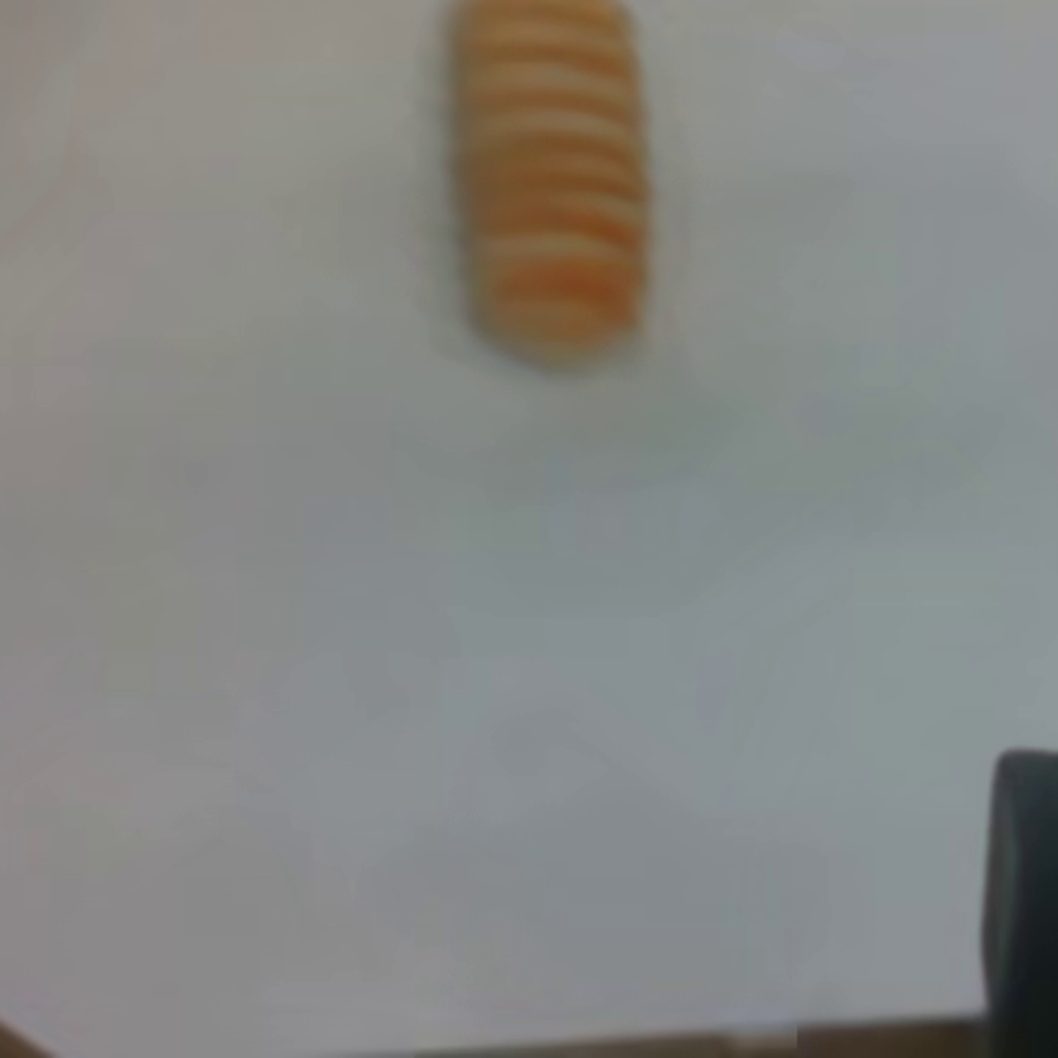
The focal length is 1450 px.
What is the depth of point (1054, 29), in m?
0.551
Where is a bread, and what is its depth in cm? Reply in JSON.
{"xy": [549, 163], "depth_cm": 46.0}
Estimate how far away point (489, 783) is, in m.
0.425
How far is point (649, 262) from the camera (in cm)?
47.5
